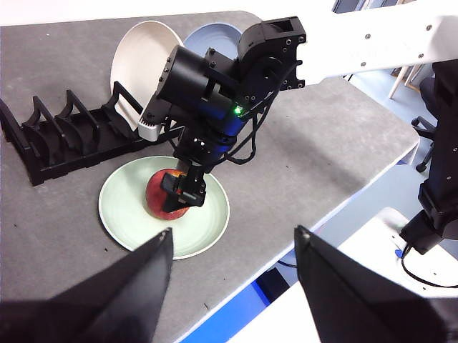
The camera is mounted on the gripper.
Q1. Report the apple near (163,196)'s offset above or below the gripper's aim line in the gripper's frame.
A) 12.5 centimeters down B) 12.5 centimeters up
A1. A

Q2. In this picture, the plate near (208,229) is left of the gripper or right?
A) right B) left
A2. B

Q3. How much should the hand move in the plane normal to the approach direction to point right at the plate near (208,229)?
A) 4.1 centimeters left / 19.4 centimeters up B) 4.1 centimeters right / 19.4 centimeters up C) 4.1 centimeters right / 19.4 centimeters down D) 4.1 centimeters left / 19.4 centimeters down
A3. D

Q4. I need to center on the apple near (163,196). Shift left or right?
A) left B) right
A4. A

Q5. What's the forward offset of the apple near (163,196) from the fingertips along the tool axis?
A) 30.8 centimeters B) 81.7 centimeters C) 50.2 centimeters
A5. A

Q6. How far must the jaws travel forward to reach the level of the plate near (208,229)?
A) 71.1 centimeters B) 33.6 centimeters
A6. B

